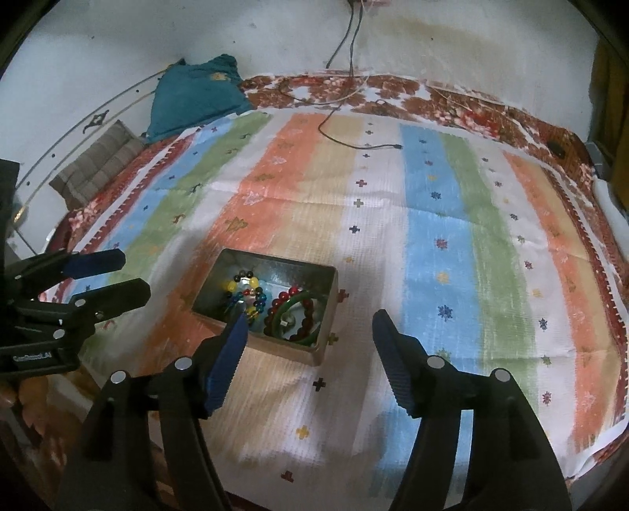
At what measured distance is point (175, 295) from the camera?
0.992ft

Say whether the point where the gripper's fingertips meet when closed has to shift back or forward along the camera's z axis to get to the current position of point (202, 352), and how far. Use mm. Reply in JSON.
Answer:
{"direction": "back", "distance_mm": 51}

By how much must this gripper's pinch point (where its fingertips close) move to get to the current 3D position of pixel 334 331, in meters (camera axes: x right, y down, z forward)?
(0.023, 0.050, 0.143)

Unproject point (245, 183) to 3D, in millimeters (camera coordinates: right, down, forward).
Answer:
(-136, -146, 451)

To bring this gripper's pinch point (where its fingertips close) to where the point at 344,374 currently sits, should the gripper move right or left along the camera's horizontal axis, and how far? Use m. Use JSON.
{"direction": "right", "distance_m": 0.032}

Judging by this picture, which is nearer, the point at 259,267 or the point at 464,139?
the point at 259,267

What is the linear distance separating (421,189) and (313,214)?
21.0cm

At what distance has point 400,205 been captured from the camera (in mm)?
384

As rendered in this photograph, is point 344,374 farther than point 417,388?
Yes

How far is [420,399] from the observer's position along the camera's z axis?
0.06 metres

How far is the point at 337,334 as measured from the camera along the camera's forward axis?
270 millimetres

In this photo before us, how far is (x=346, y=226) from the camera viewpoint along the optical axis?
1.213 ft

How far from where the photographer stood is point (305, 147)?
51.9 centimetres

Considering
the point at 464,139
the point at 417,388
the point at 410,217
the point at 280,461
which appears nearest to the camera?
the point at 417,388

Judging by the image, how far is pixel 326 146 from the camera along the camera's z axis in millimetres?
516

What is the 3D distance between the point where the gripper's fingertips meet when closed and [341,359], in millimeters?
146

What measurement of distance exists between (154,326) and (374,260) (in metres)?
0.32

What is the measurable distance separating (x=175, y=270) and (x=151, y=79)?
1091 millimetres

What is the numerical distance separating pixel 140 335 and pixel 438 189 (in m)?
0.56

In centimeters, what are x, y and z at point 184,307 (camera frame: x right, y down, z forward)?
(-17.5, 6.9, 29.1)

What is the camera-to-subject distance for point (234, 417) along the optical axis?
0.675 ft

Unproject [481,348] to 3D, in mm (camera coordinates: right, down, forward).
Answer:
(211, 114, 235)

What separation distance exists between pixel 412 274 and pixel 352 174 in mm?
236

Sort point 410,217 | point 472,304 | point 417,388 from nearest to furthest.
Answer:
point 417,388 < point 472,304 < point 410,217

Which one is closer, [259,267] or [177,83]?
[259,267]

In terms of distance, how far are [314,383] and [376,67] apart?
1.07m

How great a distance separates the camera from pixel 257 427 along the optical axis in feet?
0.65
